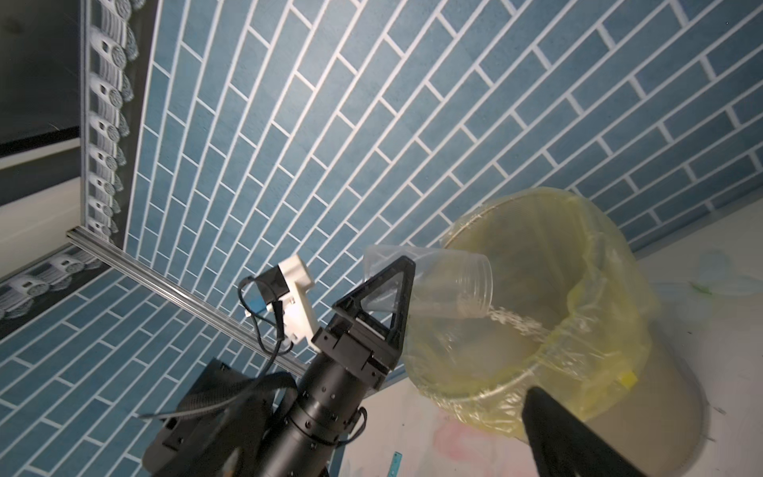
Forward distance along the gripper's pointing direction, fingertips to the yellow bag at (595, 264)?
approx. 11.6 centimeters

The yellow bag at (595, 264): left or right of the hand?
right

